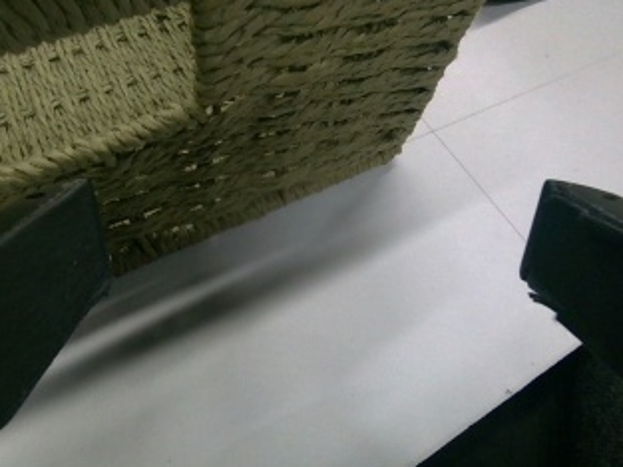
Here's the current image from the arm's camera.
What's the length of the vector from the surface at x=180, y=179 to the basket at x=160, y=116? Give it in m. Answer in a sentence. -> The distance is about 0.027 m.
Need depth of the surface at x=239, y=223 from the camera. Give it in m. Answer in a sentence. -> It's about 0.165 m away.
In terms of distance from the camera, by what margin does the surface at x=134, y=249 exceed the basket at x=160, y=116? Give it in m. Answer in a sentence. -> The surface at x=134, y=249 is 0.039 m farther back.
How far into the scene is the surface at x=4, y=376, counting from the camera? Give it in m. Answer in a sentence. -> It's 0.060 m away.
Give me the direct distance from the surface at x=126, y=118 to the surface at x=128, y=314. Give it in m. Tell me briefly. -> About 0.083 m.
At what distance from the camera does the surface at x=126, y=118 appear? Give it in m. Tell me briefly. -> Close to 0.174 m.
